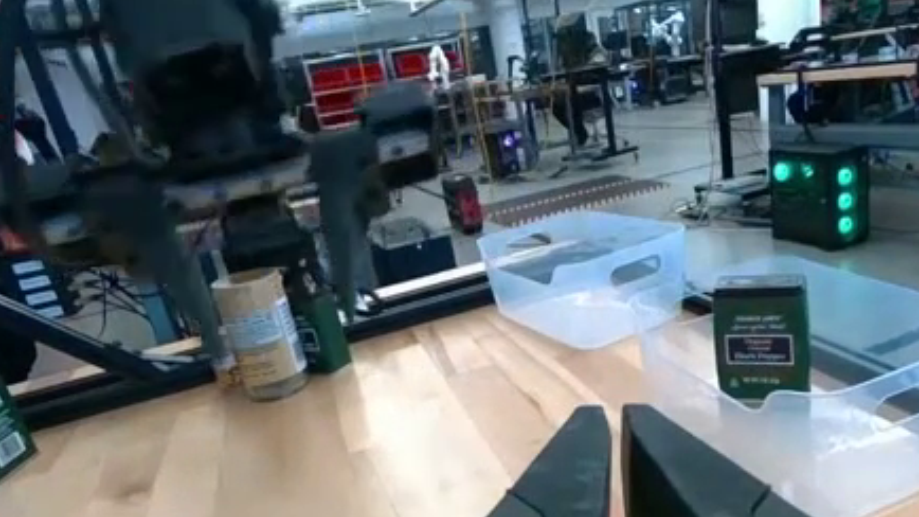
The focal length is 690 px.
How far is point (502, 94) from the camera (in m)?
4.66
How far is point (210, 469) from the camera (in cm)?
52.0
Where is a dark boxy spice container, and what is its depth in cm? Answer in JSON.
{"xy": [759, 342], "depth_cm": 45.4}
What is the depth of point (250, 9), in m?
0.26
